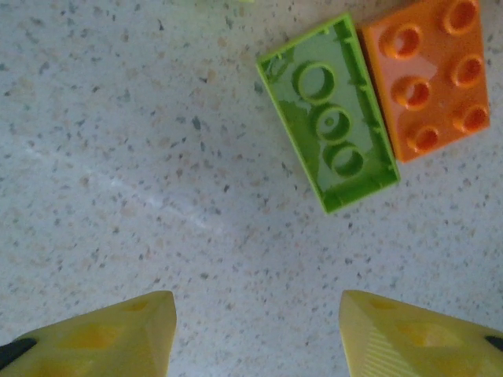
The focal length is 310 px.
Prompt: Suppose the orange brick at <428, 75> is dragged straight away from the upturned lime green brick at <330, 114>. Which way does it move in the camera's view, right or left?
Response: Right.

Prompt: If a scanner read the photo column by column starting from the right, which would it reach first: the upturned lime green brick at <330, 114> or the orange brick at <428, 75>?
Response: The orange brick.

